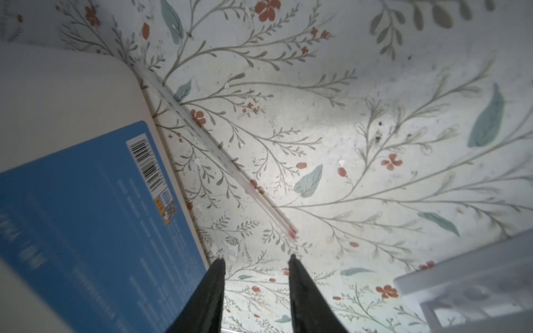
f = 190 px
- Does nudging the blue label @ (x=86, y=216) on its left side, as the camera sees it, move it farther or closer, relative to the rod @ (x=219, y=152)?
= closer
- Which way would a fan aimed from the blue label @ (x=86, y=216) at the rod @ (x=219, y=152) push the air, right or left as seen by the camera?
= right
- A graduated filter darkens the photo progressively toward its bottom edge. Which of the blue label @ (x=86, y=216) or the rod @ (x=219, y=152) gets darkened more?
= the blue label
